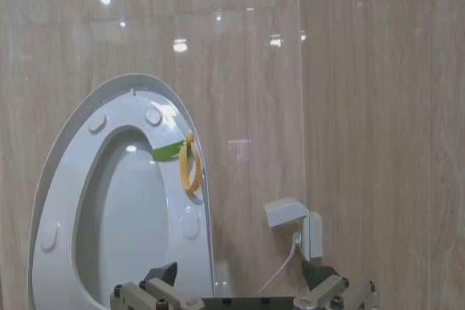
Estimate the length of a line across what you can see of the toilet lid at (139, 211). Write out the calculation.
Real size ≈ 36.4 cm
Edges: (32, 218), (208, 207)
Apparent size = √((208 - 32)² + (218 - 207)²) = 176 px
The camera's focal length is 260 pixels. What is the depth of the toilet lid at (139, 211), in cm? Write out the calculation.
Depth = focal length · real size / apparent size = 260 · 36.4 / 176 = 53.8 cm
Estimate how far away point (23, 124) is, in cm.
86.0
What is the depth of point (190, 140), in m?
0.531
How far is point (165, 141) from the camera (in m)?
0.549
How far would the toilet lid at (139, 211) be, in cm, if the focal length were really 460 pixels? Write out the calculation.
Depth = focal length · real size / apparent size = 460 · 36.4 / 176 = 95.1 cm
